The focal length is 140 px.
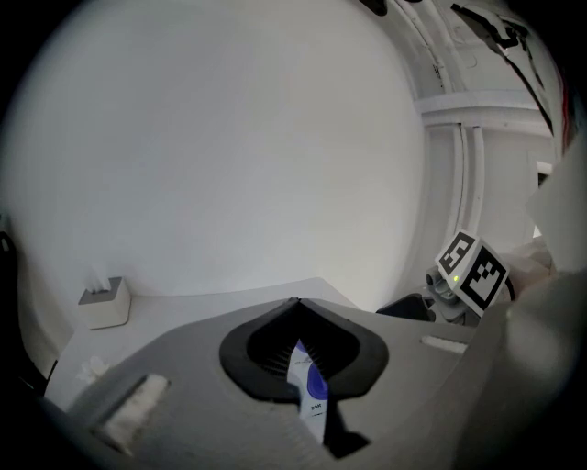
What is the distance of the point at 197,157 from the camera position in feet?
0.87

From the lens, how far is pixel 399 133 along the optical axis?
0.62 meters

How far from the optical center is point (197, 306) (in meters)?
0.30

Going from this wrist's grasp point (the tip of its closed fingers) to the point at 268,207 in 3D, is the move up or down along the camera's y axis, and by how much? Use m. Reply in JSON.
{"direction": "up", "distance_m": 0.123}

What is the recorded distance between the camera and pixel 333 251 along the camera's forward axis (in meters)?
0.55

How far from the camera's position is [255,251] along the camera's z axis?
39.3 centimetres

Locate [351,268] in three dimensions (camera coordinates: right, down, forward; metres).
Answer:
(0.283, 0.176, 0.644)

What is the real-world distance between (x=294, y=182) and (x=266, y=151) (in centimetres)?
11.7

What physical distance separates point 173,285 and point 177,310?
75mm

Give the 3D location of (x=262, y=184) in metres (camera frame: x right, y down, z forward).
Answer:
(-0.084, -0.131, 0.355)

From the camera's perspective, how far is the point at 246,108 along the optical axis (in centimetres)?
27.8

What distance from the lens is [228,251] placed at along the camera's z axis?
35.6cm

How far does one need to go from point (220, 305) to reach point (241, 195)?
0.30m

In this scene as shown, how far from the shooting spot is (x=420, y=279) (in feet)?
3.73

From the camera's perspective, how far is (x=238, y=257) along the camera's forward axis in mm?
373

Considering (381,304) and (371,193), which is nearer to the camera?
(371,193)

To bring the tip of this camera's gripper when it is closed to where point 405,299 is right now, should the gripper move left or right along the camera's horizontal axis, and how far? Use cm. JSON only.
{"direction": "right", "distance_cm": 17.5}

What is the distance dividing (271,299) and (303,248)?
0.19 m

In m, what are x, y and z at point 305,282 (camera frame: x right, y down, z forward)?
(0.043, 0.184, 0.497)

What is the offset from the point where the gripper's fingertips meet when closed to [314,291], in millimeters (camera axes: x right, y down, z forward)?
(59, 146, 338)

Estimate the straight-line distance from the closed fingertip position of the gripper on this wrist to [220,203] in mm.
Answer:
310

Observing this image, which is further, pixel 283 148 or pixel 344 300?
pixel 344 300

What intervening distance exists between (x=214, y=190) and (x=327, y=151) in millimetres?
371

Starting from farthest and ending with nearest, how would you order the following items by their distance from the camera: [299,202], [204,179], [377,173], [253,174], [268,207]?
[377,173] > [299,202] > [268,207] > [253,174] > [204,179]

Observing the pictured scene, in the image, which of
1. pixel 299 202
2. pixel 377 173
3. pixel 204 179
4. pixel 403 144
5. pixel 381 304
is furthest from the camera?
pixel 381 304

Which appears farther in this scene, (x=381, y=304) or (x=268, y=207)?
(x=381, y=304)

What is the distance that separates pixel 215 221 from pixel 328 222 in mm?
366
